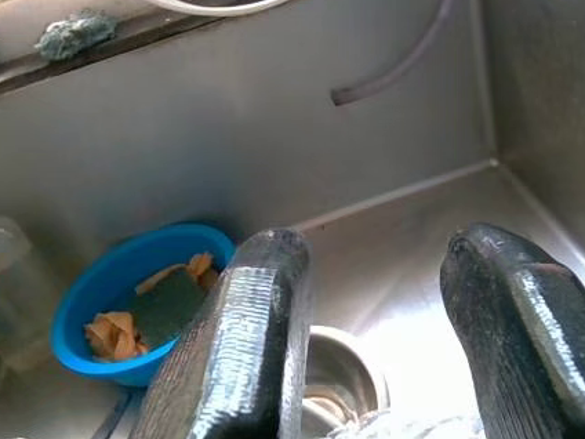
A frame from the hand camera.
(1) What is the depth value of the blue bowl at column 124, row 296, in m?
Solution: 0.51 meters.
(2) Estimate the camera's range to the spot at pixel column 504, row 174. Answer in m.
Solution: 0.50 meters.
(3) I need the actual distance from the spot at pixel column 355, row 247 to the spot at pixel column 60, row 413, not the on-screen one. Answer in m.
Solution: 0.28 meters.
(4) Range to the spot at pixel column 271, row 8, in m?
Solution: 0.43 meters.
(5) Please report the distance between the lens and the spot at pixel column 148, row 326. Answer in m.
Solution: 0.47 meters.
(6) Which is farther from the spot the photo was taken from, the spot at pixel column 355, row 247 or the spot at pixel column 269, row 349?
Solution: The spot at pixel column 355, row 247.
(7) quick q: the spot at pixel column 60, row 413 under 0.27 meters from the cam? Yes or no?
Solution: No.
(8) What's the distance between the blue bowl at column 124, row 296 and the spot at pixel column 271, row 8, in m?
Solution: 0.28 meters.
